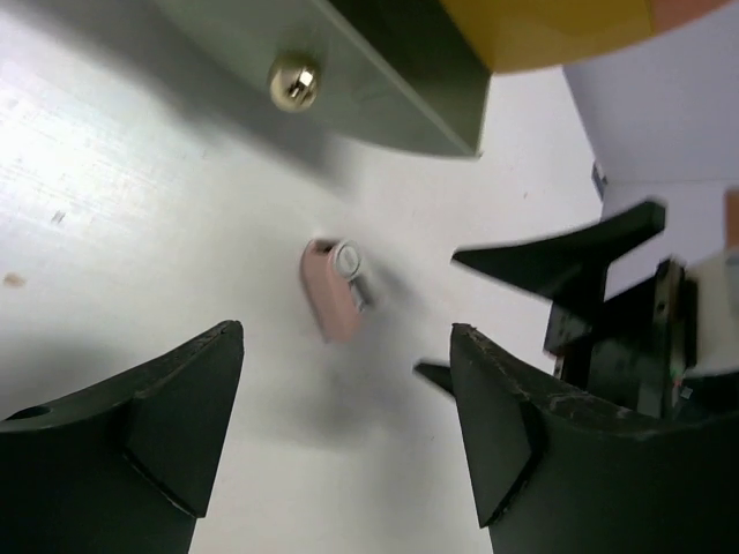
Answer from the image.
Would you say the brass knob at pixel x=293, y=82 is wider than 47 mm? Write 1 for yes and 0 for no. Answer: 0
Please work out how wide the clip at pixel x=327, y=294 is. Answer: ~35 mm
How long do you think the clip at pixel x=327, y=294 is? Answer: ~66 mm
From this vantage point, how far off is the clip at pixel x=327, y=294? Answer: ~282 mm
